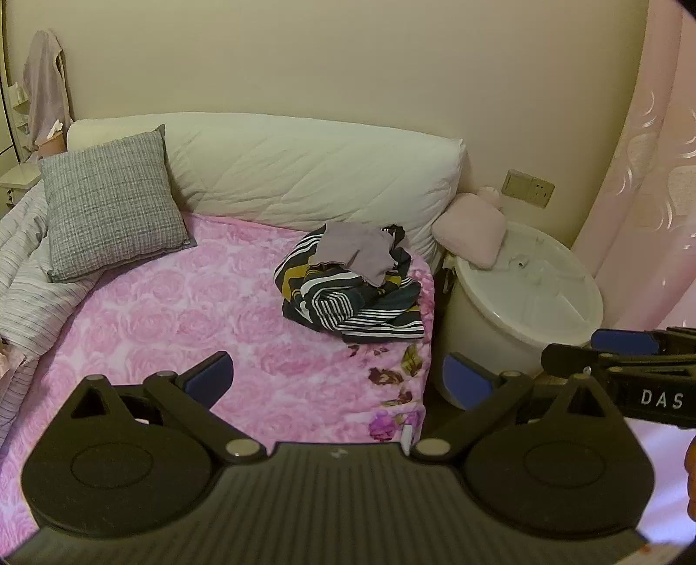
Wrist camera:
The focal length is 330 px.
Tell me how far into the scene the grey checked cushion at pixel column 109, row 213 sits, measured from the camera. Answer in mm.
Close to 664 mm.
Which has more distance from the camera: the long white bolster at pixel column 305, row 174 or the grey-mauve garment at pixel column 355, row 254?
Looks like the long white bolster.
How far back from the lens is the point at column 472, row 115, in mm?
The depth is 743 mm.
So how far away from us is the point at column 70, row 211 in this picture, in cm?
Approximately 60 cm.
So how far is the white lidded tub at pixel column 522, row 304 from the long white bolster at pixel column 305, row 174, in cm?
That's roughly 60 cm.
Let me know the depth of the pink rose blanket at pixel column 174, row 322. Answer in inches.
I'd estimate 26 in.
